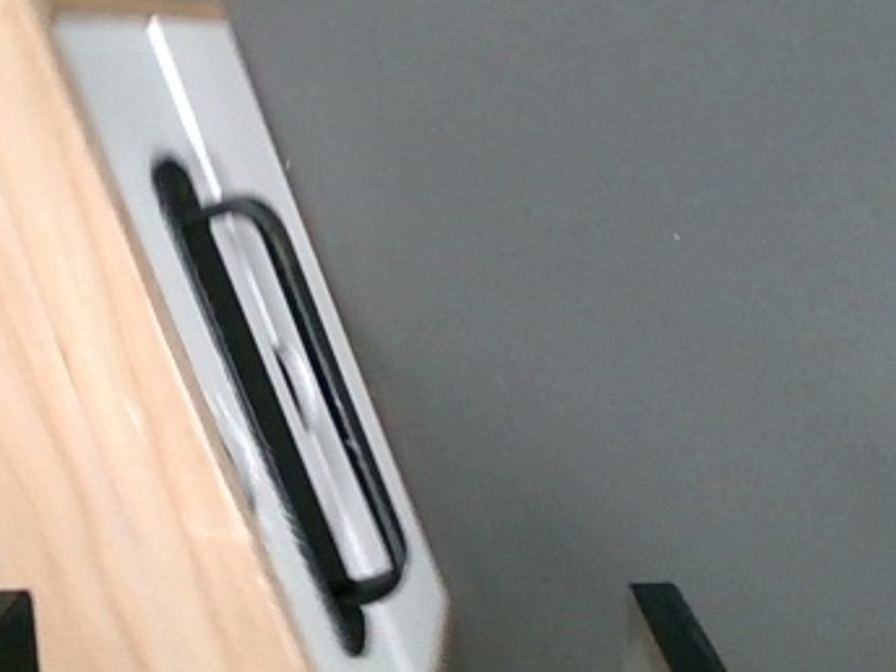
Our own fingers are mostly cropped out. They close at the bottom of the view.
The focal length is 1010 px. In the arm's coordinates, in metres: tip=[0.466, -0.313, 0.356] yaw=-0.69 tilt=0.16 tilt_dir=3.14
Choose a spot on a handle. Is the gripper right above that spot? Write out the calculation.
Handle: pixel (261, 392)
Where the gripper would land: (468, 255)
Gap right in the picture ≈ -0.069 m
Gap up in the picture ≈ -0.023 m
Picture right, in the arm's axes = (cos(yaw), sin(yaw)) = (cos(-0.69), sin(-0.69)) = (0.771, -0.637)
Picture up, in the arm's axes = (-sin(yaw), cos(yaw)) = (0.637, 0.771)
Move = gap right × picture right + gap up × picture up = -0.069 × (0.771, -0.637) + (-0.023) × (0.637, 0.771) = (-0.068, 0.026) m
New position = tip + move = (0.466, -0.313) + (-0.068, 0.026) = (0.398, -0.287) m
Length of the move = √((-0.068)² + 0.026²) = 0.073 m
Lined up (within 0.02 m)? 0.073 ≥ 0.02, so no
